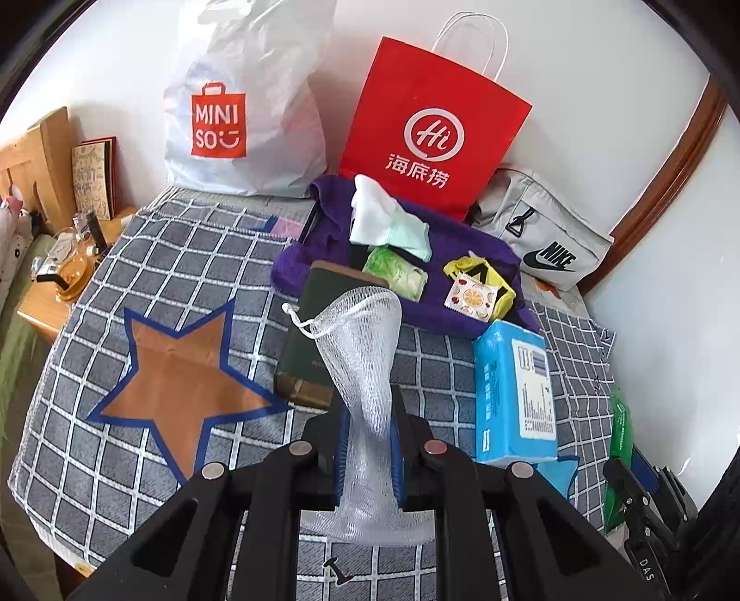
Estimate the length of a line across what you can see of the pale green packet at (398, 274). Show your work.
Physical size ≈ 7.4 cm
Edge pixels: (369, 255), (422, 290)
Apparent size = √((422 − 369)² + (290 − 255)²) = 64 px
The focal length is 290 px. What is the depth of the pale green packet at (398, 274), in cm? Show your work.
Distance from the camera = focal length × physical size ÷ apparent size = 290 × 7.4 ÷ 64 = 33.5 cm
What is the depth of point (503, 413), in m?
0.245
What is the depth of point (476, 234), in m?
0.445
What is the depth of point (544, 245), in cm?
43.4
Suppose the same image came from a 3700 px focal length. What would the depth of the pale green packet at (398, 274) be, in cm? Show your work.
Distance from the camera = focal length × physical size ÷ apparent size = 3700 × 7.4 ÷ 64 = 427.8 cm
